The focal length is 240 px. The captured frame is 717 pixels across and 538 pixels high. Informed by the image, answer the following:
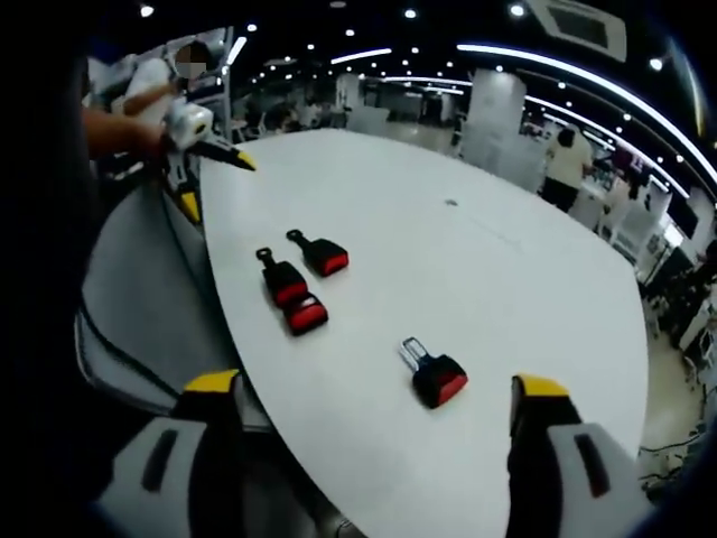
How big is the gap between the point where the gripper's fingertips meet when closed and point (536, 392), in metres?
0.087

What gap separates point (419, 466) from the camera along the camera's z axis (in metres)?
0.170

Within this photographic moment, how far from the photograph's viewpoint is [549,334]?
0.288 metres

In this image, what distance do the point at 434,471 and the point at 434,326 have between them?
185mm

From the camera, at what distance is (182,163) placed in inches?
10.14

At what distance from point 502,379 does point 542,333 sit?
0.412 ft

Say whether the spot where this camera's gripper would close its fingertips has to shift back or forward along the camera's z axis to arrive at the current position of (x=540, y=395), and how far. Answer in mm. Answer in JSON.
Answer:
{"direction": "back", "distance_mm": 56}

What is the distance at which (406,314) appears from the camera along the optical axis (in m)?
0.317

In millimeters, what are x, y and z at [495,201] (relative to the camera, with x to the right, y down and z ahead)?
(426, -243, 675)

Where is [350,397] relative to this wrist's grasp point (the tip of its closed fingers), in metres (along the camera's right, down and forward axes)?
(-0.022, 0.068, 0.101)

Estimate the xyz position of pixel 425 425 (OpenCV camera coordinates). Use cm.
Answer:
(6.0, 15.6, 20.4)

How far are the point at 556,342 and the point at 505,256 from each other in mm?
220

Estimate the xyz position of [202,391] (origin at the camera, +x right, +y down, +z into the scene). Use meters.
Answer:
(-0.072, 0.051, 0.076)

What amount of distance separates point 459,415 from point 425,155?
117.2 centimetres

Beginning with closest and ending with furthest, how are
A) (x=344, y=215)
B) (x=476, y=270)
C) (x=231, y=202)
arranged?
1. (x=476, y=270)
2. (x=344, y=215)
3. (x=231, y=202)

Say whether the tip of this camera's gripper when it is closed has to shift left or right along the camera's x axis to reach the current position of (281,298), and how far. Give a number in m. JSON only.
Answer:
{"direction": "left", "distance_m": 0.114}

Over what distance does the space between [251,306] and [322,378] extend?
151 millimetres

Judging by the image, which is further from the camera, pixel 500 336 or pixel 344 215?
pixel 344 215

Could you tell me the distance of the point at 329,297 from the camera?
13.10 inches

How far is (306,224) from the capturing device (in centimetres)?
48.0

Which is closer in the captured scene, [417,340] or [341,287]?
[417,340]

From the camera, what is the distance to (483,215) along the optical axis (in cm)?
57.5

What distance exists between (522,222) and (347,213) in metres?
0.505

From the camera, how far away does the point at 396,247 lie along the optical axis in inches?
17.03

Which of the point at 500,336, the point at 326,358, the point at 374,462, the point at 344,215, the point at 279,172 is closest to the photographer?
the point at 374,462

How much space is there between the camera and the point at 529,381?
0.267ft

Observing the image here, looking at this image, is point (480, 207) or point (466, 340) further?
point (480, 207)
